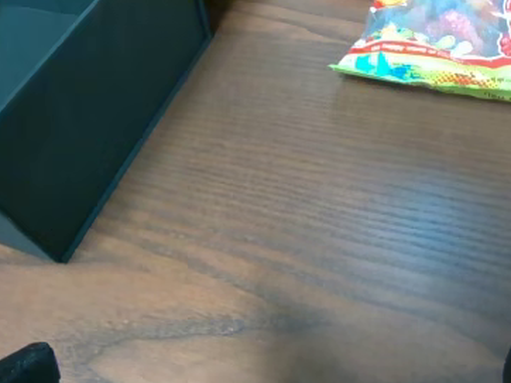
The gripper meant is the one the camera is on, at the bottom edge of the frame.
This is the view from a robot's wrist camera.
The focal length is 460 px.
[request] I need to center on the box at (10, 61). Shift left or right?
[reply] left
[request] How far away from the viewer does the box at (10, 61) sit (centimetres)? No need to be exact.
[reply] 31
